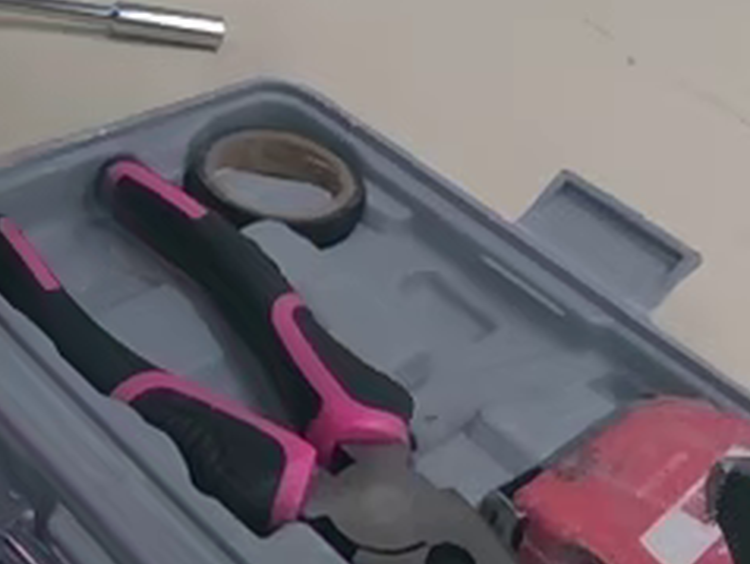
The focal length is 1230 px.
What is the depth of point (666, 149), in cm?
37.7
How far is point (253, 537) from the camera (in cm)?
22.0
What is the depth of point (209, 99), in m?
0.32
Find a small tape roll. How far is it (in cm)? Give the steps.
Position in the image: (250, 155)
Edges: (192, 160), (364, 202)
Span in the image = √((364 - 192)² + (202 - 160)²) = 177 px
Physical span ≈ 4.4 cm
Depth = focal length · physical span / span in the image = 1230 · 4.4 / 177 = 30.6 cm
